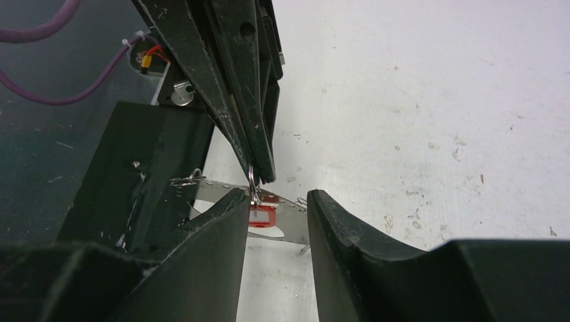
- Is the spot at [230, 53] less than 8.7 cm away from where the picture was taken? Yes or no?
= No.
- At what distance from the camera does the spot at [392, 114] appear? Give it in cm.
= 40.0
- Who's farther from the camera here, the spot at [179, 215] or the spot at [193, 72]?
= spot at [179, 215]
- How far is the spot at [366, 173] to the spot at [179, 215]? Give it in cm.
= 22.9
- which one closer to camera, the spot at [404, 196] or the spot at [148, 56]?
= spot at [404, 196]
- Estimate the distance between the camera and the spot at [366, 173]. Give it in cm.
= 36.1
